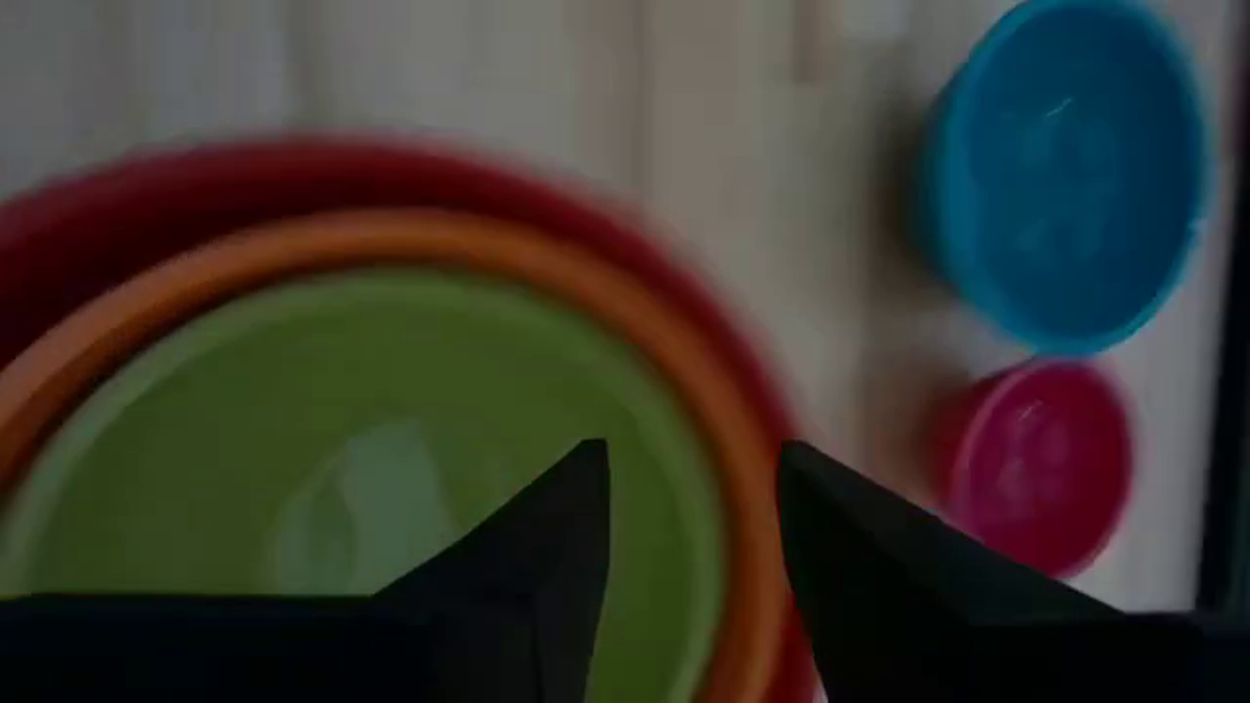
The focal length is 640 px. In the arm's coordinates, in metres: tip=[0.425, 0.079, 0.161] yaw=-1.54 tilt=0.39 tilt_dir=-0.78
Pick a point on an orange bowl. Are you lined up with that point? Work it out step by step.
Orange bowl: at (327, 243)
Where the gripper would land: (581, 389)
Offset right in the picture ≈ -0.066 m
Offset up in the picture ≈ 0.041 m
Picture right, in the arm's axes = (cos(yaw), sin(yaw)) = (cos(-1.54), sin(-1.54)) = (0.031, -1.000)
Picture up, in the arm's axes = (-sin(yaw), cos(yaw)) = (1.000, 0.031)
Move = offset right * picture right + offset up * picture up = -0.066 * (0.031, -1.000) + 0.041 * (1.000, 0.031) = (0.039, 0.067) m
Goal = tip + move = (0.425, 0.079) + (0.039, 0.067) = (0.464, 0.146) m
Distance to move = sqrt(0.039^2 + 0.067^2) = 0.078 m
Lined up (within 0.02 m)? 0.078 >= 0.02, so no
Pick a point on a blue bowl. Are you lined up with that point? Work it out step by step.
Blue bowl: at (1065, 139)
Where the gripper would land: (581, 389)
Offset right in the picture ≈ 0.252 m
Offset up in the picture ≈ 0.103 m
Picture right, in the arm's axes = (cos(yaw), sin(yaw)) = (cos(-1.54), sin(-1.54)) = (0.031, -1.000)
Picture up, in the arm's axes = (-sin(yaw), cos(yaw)) = (1.000, 0.031)
Move = offset right * picture right + offset up * picture up = 0.252 * (0.031, -1.000) + 0.103 * (1.000, 0.031) = (0.111, -0.249) m
Goal = tip + move = (0.425, 0.079) + (0.111, -0.249) = (0.536, -0.170) m
Distance to move = sqrt(0.111^2 + (-0.249)^2) = 0.273 m
Lined up (within 0.02 m)? 0.273 >= 0.02, so no
